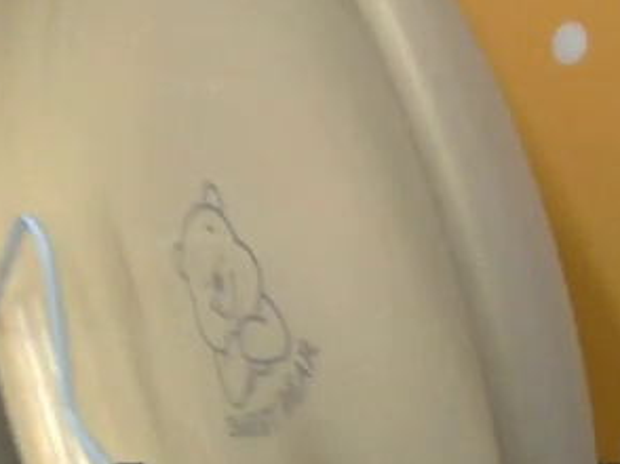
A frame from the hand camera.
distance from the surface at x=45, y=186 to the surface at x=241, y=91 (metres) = 0.083
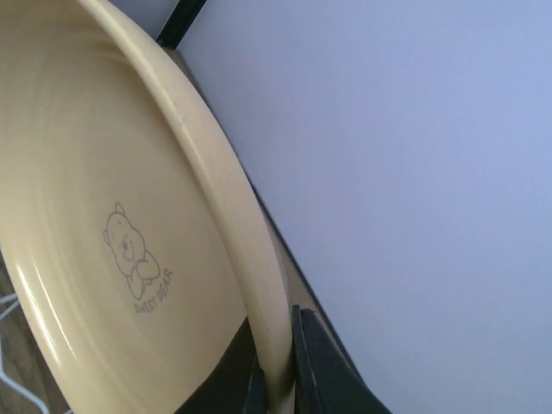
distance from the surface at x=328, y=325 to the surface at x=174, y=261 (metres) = 0.461
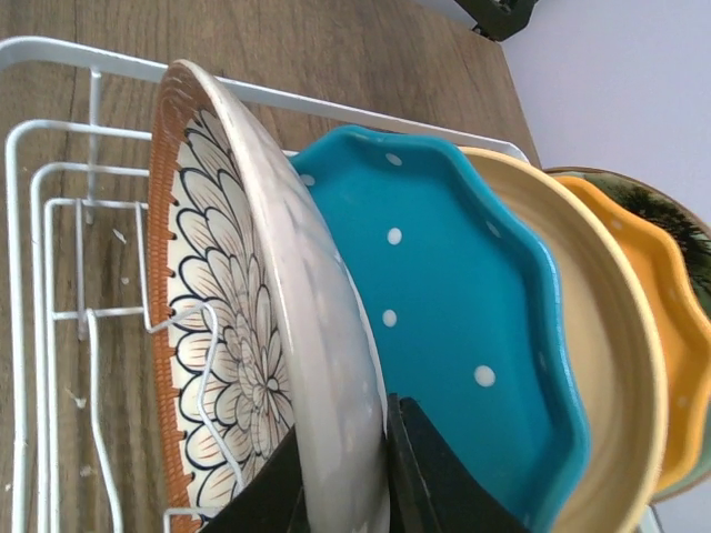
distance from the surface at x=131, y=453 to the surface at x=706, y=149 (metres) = 0.577
